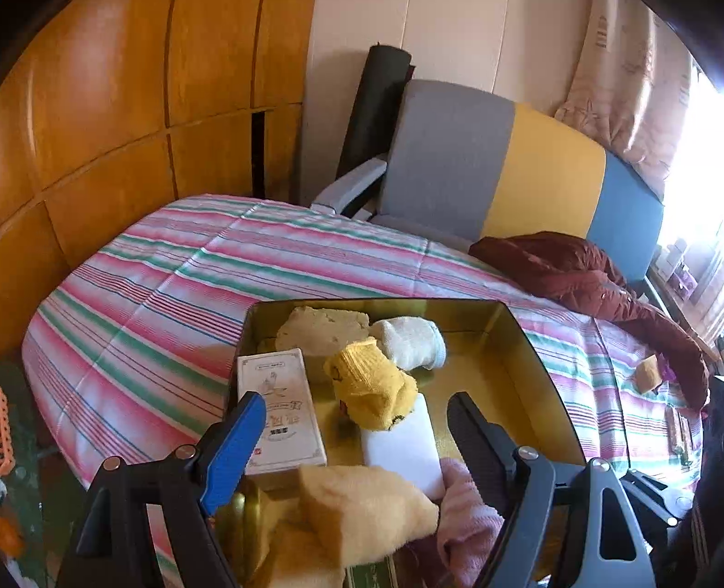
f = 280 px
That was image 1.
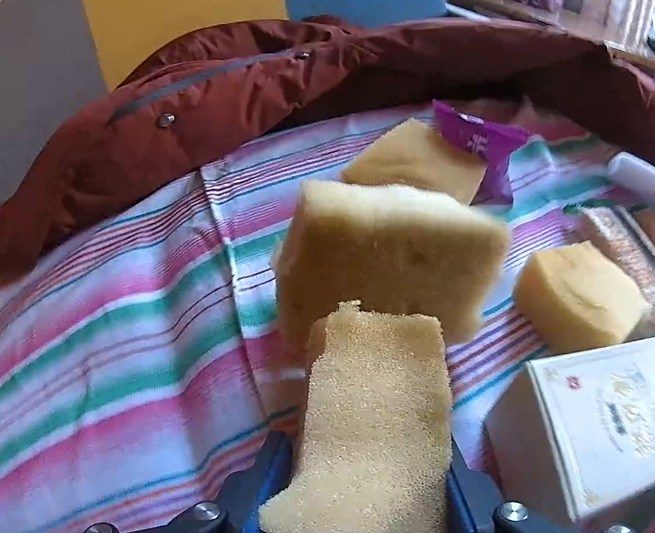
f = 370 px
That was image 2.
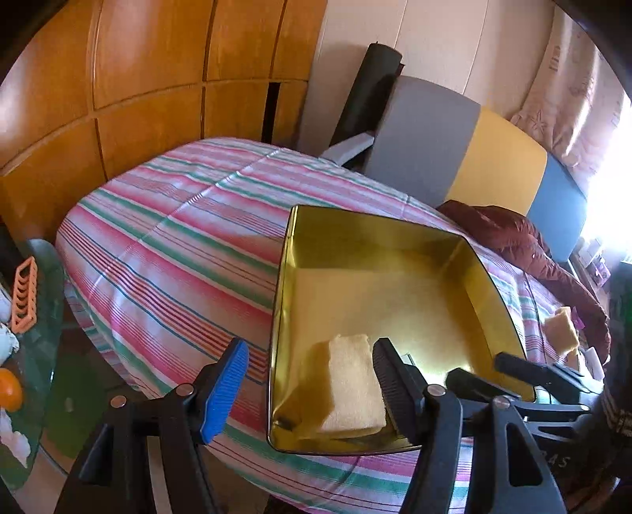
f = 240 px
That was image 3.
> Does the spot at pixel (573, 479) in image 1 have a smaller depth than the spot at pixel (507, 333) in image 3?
Yep
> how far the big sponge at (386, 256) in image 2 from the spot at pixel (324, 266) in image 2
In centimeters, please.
~2.1 cm
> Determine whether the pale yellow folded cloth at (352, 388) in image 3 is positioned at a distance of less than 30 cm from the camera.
Yep
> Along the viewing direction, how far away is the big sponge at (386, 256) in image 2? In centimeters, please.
~12.4 cm
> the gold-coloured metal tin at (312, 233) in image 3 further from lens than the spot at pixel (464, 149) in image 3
Nope
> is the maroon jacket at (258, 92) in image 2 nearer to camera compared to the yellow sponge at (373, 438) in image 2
Nope
